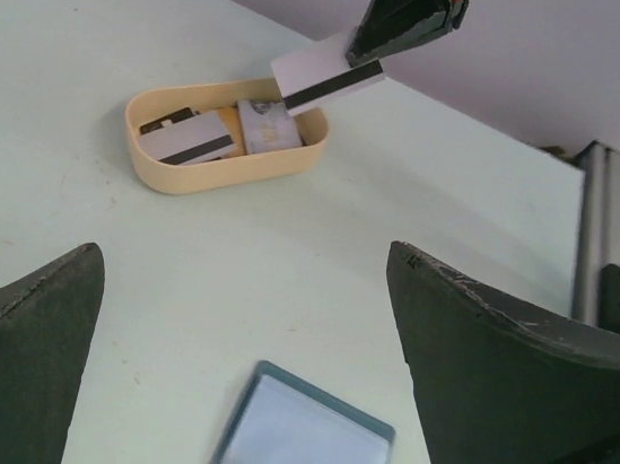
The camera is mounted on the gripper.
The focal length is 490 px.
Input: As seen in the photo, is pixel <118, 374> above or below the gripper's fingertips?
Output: below
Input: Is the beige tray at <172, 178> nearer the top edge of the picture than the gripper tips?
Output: yes
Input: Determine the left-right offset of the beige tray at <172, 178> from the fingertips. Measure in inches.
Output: 2.5in left
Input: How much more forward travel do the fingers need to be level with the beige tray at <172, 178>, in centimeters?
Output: approx. 19.0cm
